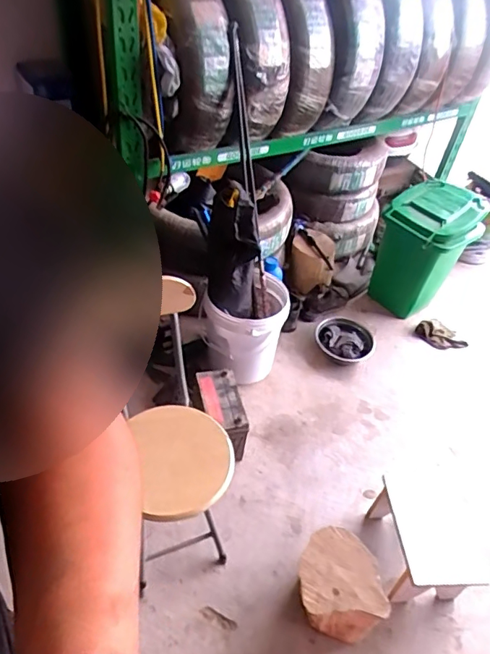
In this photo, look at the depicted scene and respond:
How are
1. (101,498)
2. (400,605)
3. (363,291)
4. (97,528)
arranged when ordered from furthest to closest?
(363,291)
(400,605)
(101,498)
(97,528)

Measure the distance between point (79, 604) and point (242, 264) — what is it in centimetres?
137.0

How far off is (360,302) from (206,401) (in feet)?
3.189

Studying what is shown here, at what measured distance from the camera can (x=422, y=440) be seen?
173.6cm

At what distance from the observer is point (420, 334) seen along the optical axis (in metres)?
2.086

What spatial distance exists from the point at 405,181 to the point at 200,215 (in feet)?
4.759

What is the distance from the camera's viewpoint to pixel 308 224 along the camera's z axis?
208.7cm

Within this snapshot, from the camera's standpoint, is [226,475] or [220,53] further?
[220,53]

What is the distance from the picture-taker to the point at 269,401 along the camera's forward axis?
1.752 metres

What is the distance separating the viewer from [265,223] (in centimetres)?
186.4

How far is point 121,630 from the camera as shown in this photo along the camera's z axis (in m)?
0.205

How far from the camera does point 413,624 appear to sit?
129.4cm

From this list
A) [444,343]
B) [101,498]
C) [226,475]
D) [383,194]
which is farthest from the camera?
[383,194]

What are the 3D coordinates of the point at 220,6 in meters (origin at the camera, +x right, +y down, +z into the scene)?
(-0.071, -0.911, 1.400)

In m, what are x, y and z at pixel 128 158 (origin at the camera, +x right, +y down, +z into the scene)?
(-0.379, -0.545, 1.594)

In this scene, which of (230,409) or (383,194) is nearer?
(230,409)

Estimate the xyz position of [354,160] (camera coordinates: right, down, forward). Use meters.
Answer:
(0.451, -0.683, 2.023)

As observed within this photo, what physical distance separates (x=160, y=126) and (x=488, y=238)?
1697 mm

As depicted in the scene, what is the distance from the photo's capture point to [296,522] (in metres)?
1.463

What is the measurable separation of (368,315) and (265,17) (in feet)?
3.858

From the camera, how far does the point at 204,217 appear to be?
5.528 ft

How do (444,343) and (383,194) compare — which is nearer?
(444,343)

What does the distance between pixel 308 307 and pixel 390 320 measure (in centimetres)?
36.0
